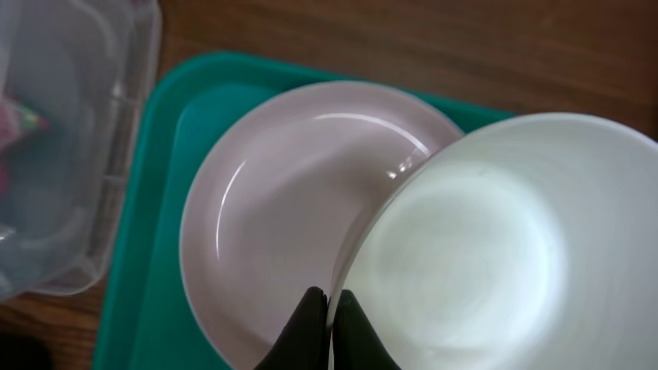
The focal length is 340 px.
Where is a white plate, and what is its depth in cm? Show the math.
Location: (306, 164)
Endpoints: (192, 309), (384, 87)
Span in pixels = sqrt((384 - 192)^2 + (309 - 87)^2) = 294 px
Actual span: about 16.6 cm
Distance from the camera = focal length * actual span / span in pixels = 340 * 16.6 / 294 = 19.2 cm
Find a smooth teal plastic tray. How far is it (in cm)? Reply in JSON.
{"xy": [213, 88], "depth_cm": 20.5}
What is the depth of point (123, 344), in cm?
20.0
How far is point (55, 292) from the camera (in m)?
0.195
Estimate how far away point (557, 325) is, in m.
0.123
